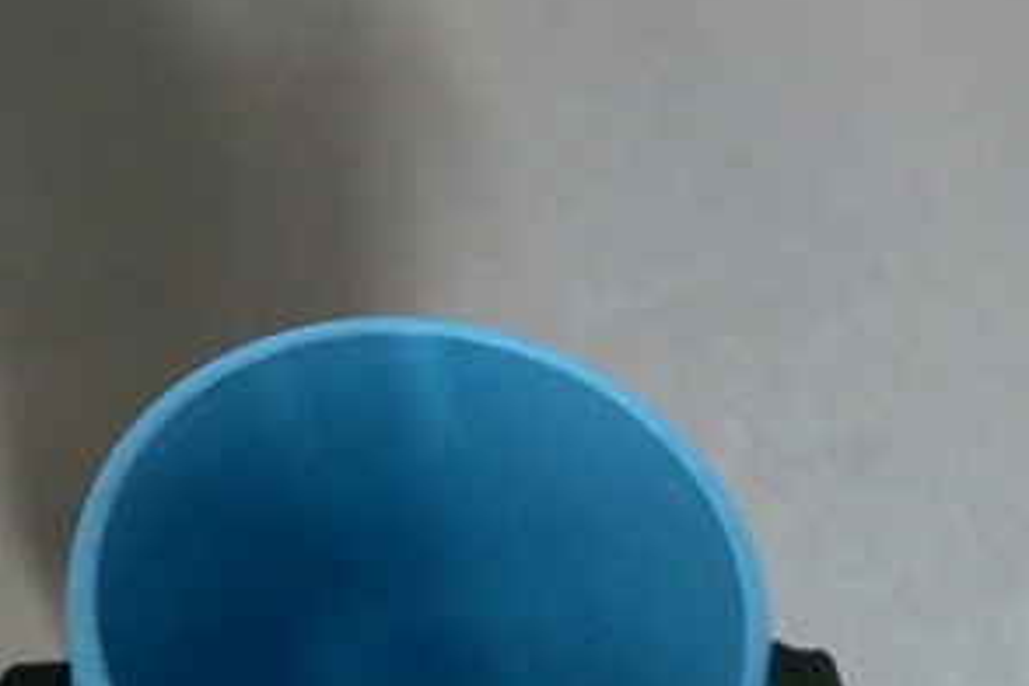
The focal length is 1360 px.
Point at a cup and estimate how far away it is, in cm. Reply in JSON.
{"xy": [418, 631], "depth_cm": 19.2}
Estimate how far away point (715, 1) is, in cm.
24.7
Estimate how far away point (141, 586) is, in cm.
16.0
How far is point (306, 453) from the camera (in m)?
0.17
